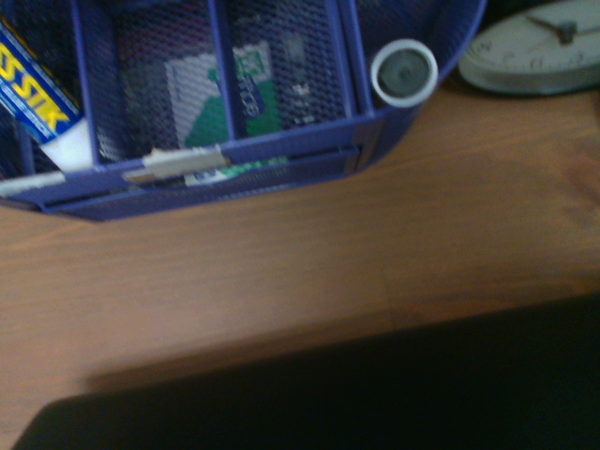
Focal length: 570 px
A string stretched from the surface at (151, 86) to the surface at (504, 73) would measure 17.5 centimeters.
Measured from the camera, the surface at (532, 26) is 25.4 centimeters away.
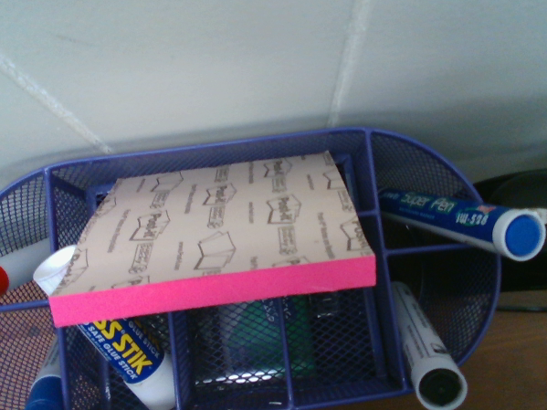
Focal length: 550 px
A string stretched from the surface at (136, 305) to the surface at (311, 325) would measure 12.1 centimeters.
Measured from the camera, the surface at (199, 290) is 19.6 centimeters away.
